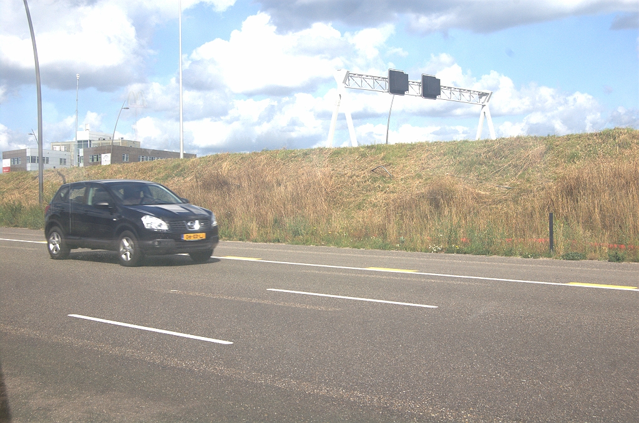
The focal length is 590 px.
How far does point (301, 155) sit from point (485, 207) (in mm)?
14689

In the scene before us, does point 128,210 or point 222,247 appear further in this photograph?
point 222,247

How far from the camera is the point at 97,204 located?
1302 centimetres

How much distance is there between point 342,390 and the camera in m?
4.69

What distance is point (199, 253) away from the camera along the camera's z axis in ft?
43.9

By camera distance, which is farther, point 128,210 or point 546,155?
point 546,155

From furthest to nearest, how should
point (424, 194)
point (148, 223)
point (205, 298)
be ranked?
point (424, 194)
point (148, 223)
point (205, 298)

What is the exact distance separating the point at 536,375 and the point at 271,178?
75.4ft

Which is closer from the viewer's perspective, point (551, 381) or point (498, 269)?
point (551, 381)

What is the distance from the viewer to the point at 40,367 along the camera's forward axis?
5375 mm

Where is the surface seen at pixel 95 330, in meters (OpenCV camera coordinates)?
(-2.57, 1.37, 6.71)

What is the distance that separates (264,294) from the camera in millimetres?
9062

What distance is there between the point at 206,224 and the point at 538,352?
8562 millimetres

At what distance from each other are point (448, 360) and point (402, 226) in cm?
1448

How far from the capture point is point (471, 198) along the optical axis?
2217 centimetres

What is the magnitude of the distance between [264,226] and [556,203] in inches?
422

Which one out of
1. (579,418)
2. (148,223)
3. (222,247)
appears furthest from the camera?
(222,247)

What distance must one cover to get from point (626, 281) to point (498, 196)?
1367cm

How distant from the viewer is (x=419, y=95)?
4234 cm

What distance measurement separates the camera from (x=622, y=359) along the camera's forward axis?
17.9 ft

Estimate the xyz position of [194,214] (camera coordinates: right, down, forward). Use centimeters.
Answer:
(-273, 6, 1278)

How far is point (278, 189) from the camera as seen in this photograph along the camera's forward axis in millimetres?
25047

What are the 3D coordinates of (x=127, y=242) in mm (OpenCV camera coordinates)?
(-4072, 655, 12445)
